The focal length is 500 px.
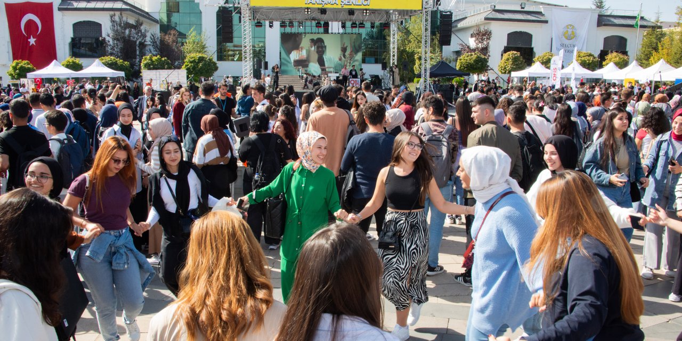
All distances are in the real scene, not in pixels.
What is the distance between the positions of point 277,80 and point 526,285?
30.6 m

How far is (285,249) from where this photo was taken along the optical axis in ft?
12.7

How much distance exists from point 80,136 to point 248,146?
8.24 ft

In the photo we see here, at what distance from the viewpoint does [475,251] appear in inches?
109

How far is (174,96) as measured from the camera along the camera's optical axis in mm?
11430

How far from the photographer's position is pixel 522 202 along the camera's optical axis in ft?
8.68

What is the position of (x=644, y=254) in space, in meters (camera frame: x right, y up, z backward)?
(3.23, -0.89, -5.26)

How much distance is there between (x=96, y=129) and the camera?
7.61 meters

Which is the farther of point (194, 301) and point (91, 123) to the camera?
point (91, 123)

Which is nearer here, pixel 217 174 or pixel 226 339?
pixel 226 339

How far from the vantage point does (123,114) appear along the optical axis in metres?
6.04

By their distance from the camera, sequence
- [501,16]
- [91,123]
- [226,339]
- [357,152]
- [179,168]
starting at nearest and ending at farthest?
[226,339], [179,168], [357,152], [91,123], [501,16]

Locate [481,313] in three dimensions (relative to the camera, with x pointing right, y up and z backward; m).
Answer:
(0.75, -0.77, -2.66)

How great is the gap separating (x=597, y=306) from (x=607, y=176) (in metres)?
3.21

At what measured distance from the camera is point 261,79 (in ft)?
102

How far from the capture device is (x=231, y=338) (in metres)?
1.81

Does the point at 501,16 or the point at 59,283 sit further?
the point at 501,16

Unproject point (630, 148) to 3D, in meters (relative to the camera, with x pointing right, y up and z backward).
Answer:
(2.87, 0.21, -4.92)

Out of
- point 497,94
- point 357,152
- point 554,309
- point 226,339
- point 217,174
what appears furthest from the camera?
point 497,94

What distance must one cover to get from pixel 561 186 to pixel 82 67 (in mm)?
37437

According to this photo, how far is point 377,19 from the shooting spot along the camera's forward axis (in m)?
24.2

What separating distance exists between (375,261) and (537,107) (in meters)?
6.19

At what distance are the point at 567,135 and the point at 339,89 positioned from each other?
3.02 metres
